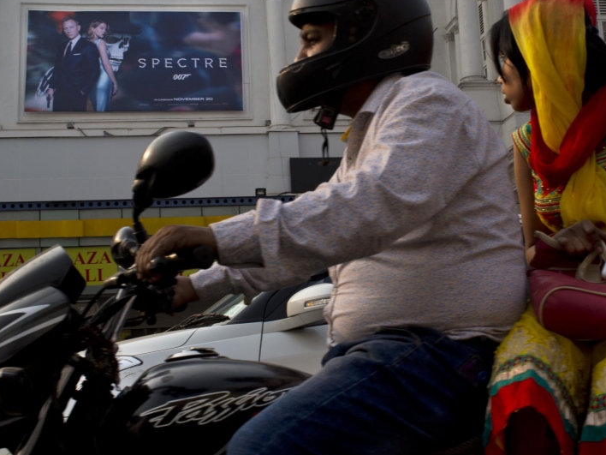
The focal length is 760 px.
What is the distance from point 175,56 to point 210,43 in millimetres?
959

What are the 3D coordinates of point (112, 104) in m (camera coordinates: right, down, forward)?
(-4.50, -2.90, 18.23)

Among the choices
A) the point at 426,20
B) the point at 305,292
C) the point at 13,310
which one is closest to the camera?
the point at 13,310

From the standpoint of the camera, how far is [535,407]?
154cm

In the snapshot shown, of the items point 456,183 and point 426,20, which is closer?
point 456,183

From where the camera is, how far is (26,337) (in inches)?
62.4

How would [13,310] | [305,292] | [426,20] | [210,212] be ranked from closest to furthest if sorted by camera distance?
[13,310], [426,20], [305,292], [210,212]

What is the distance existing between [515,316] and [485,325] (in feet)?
0.32

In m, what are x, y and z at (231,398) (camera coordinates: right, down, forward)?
(-0.16, 0.39, 1.78)

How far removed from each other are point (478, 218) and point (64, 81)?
18.0 metres

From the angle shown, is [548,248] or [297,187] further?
[297,187]

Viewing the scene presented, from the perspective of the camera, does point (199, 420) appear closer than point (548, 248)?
Yes

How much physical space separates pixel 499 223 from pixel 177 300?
0.90 meters

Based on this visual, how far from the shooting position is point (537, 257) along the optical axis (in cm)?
206

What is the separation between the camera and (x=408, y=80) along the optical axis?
1.74 meters

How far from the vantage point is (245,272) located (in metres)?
1.91

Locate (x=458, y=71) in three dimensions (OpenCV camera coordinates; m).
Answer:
(3.88, -3.89, 18.89)

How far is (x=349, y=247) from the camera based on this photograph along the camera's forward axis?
1521 millimetres

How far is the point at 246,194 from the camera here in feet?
60.7

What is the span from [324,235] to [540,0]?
3.50 ft

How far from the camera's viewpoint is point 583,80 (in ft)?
6.71

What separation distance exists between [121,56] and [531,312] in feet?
58.1

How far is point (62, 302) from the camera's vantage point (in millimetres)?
1660
